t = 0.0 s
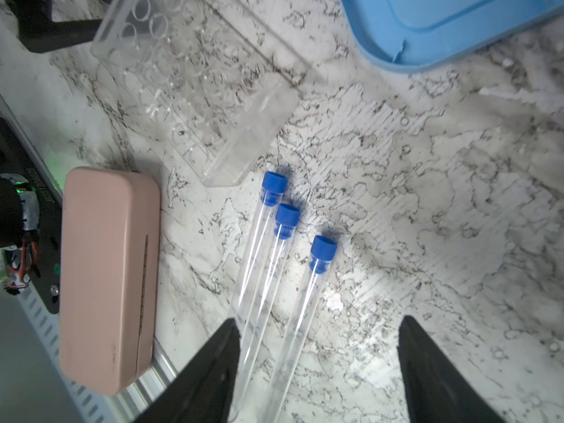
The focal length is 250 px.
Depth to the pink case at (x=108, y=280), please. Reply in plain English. By my estimate, the pink case at (x=108, y=280) is 7.3 inches from the camera.
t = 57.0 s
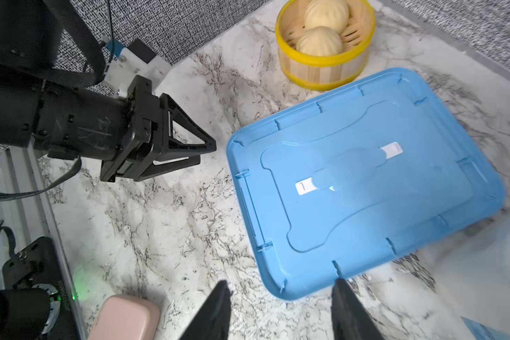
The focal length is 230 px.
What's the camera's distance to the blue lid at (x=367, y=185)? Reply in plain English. The blue lid at (x=367, y=185) appears at a camera distance of 13.0 inches.
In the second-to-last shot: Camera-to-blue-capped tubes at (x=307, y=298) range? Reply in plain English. Along the camera's viewing axis, the blue-capped tubes at (x=307, y=298) are 6.7 inches out.
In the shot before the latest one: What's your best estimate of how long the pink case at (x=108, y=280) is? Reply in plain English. From one end to the other, the pink case at (x=108, y=280) is roughly 6.4 inches.
